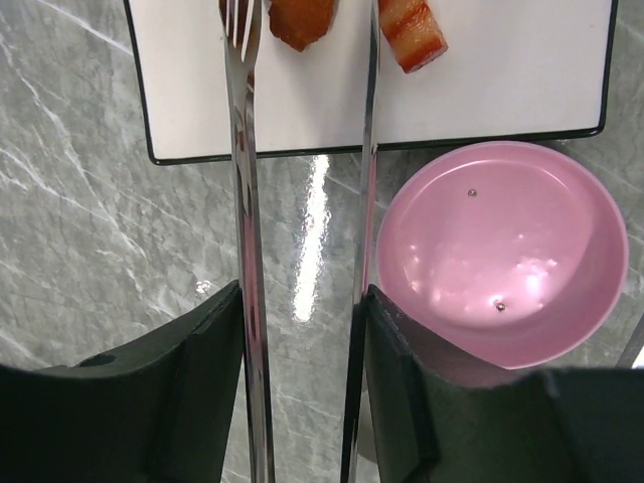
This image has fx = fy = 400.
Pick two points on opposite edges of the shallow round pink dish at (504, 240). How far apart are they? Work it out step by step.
Actual size ≈ 11.0 cm
Edges: (406, 185), (610, 312)
Apparent size = sqrt((610 - 406)^2 + (312 - 185)^2) = 240 px
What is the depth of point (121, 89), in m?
0.223
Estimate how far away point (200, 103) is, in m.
0.197
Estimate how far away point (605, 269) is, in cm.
18.3
